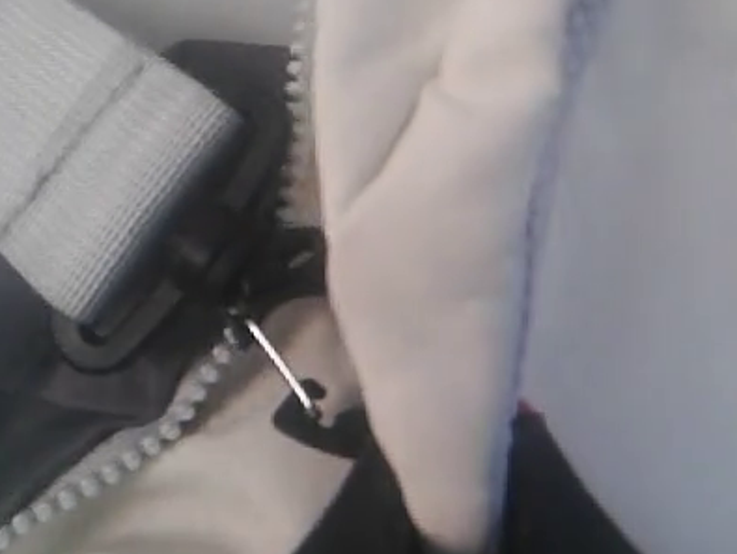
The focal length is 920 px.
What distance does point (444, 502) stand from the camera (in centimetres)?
9.3

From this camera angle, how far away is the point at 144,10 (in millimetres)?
184

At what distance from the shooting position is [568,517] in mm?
89

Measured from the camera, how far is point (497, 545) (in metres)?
0.088
